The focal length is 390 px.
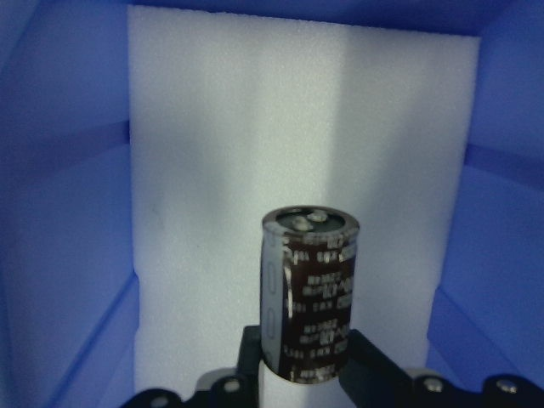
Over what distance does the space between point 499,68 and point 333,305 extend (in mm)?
152

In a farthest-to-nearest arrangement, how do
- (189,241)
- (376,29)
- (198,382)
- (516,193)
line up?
(189,241) > (376,29) > (516,193) > (198,382)

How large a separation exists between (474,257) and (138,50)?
20.3cm

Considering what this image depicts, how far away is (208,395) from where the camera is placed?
0.347ft

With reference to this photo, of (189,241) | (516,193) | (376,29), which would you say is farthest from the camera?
(189,241)

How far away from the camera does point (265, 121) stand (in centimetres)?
20.9

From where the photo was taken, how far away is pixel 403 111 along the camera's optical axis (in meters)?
0.213

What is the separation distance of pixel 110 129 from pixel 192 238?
2.91 inches

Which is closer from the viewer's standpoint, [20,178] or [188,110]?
[20,178]

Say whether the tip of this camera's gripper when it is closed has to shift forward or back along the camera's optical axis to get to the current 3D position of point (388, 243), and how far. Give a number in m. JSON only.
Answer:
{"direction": "forward", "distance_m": 0.072}

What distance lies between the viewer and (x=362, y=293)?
23.9cm

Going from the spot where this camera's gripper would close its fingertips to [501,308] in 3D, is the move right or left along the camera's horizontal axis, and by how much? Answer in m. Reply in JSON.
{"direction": "right", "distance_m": 0.096}

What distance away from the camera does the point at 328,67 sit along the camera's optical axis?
20.5 cm

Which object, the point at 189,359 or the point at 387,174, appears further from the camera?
the point at 189,359

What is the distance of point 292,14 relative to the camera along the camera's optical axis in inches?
7.64

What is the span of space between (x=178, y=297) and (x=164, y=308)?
0.43 inches

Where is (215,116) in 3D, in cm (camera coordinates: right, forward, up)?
(-3.2, 20.7, 4.5)

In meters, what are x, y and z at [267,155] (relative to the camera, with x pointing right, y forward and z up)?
(-0.005, 0.214, 0.025)

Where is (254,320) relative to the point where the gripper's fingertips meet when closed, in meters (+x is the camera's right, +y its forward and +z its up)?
(-0.024, 0.079, -0.012)

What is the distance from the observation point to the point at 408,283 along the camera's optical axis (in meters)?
0.239

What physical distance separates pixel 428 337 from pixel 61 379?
0.668 ft

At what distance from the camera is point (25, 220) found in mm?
121

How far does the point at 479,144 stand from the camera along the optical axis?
20.6 cm

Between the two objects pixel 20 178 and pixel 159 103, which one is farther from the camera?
pixel 159 103

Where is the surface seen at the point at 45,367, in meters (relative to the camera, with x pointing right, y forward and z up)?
(-0.080, 0.135, -0.057)

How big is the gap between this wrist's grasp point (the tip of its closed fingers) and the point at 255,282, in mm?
77
